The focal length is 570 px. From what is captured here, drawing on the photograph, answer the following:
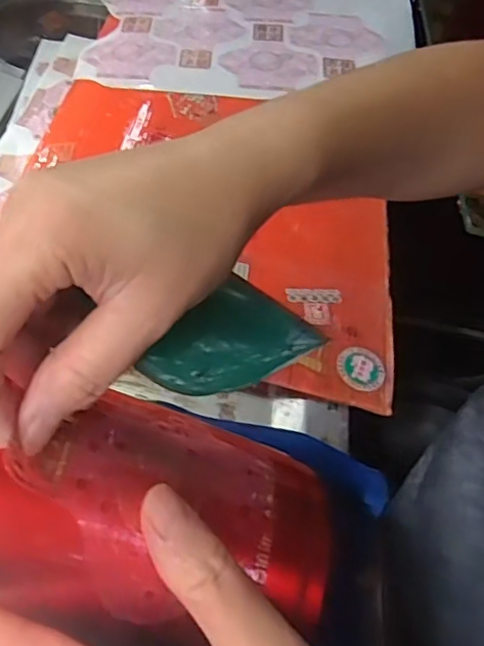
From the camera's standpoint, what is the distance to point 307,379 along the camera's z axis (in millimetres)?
360

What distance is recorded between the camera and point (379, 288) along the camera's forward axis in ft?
1.31

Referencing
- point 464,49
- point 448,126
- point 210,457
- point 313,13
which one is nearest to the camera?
point 210,457

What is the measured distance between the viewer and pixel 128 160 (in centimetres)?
18.2

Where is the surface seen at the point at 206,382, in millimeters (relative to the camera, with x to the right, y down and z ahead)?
(-14, 18, 202)

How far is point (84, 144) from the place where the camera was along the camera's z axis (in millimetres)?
432

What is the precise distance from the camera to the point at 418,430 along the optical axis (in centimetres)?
43.9

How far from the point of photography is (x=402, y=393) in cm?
48.2

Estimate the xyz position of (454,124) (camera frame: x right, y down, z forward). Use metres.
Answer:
(0.098, -0.096, 0.278)

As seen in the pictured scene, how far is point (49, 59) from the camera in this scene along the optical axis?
0.53 m

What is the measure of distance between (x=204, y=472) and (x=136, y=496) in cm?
2.8

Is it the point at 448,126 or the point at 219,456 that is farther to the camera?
the point at 448,126

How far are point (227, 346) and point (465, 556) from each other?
0.492 feet

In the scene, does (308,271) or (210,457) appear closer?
(210,457)

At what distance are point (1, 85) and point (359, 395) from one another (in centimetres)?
43.4

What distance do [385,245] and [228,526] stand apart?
26.1 cm

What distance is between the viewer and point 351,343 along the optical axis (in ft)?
1.23

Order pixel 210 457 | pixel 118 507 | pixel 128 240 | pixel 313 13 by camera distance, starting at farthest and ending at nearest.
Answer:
pixel 313 13
pixel 210 457
pixel 118 507
pixel 128 240

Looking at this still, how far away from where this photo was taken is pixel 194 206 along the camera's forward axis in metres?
0.18

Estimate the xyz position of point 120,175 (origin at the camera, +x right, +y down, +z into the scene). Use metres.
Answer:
(-0.039, -0.047, 0.173)

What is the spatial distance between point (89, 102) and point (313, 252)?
0.755ft

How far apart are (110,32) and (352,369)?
39.6 centimetres

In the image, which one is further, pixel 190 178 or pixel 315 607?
pixel 315 607
